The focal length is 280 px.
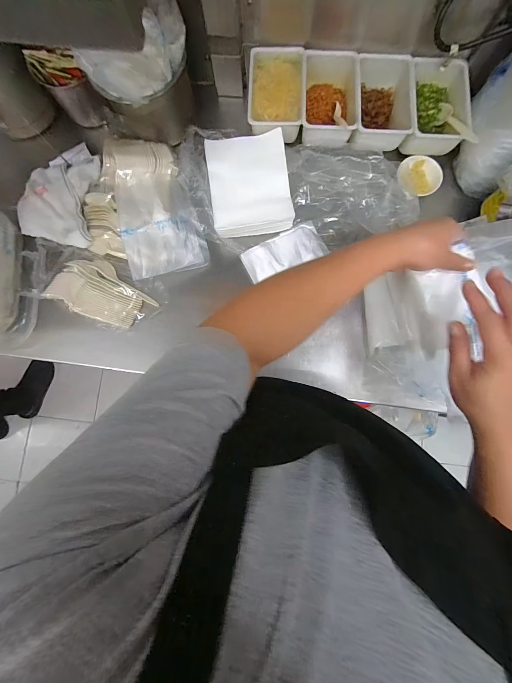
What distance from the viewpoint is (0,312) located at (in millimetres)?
442

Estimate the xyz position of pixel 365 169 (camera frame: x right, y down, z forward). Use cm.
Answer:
(18.8, -29.5, 48.1)

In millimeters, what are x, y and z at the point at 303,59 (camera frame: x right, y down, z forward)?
(76, -452, 449)

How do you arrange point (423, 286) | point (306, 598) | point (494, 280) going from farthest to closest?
point (423, 286), point (494, 280), point (306, 598)

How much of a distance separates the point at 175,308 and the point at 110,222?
0.185m

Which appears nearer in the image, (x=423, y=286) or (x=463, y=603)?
(x=463, y=603)

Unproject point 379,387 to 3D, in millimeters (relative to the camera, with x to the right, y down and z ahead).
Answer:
(202, 75, 456)

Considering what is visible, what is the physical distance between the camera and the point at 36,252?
0.477 metres

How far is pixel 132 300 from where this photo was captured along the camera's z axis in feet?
1.538

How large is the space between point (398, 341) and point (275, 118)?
1.339ft

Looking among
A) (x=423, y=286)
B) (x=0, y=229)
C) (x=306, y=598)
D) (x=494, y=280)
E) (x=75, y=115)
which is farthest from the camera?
(x=75, y=115)

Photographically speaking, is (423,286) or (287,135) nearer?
(423,286)

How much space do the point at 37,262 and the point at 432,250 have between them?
0.595m

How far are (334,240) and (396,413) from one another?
542mm

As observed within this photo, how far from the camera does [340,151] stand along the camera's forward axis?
1.562 feet

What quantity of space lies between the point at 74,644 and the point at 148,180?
525 mm

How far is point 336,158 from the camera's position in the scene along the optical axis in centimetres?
48.1

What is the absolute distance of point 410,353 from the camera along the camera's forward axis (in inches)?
17.55

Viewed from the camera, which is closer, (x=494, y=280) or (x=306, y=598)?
(x=306, y=598)

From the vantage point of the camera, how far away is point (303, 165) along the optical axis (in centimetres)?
48.5

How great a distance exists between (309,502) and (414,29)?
71.5 cm

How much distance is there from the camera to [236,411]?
20.8 cm

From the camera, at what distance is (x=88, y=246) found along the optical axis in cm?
48.4
